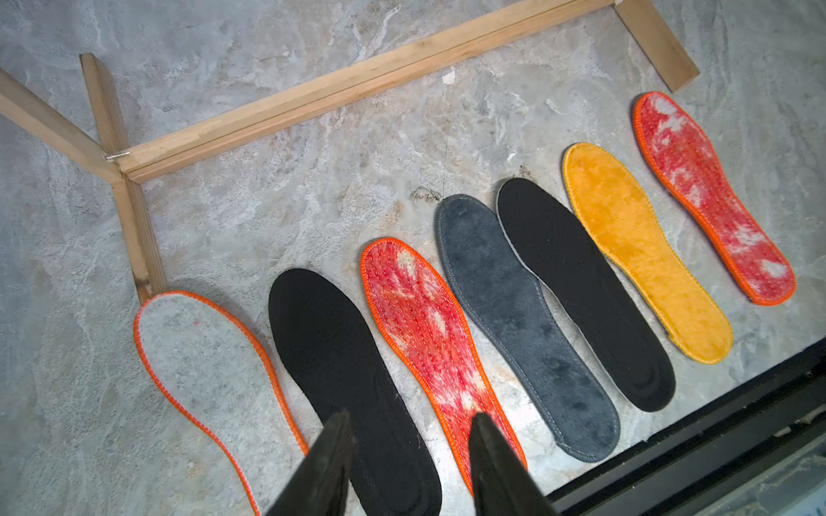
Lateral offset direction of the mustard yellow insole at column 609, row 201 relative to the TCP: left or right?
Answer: right
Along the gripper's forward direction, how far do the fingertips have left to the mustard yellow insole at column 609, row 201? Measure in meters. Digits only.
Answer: 0.235
